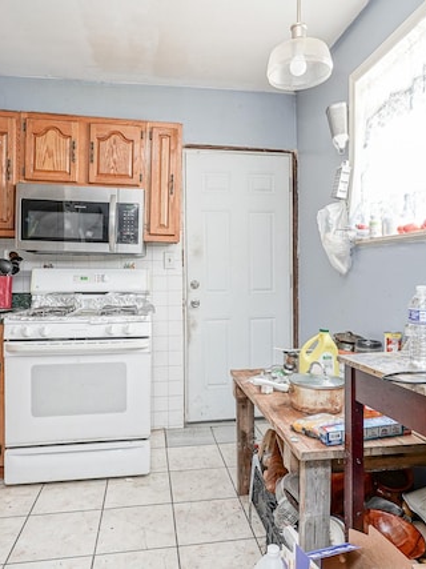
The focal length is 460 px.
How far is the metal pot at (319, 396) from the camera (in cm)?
159.6
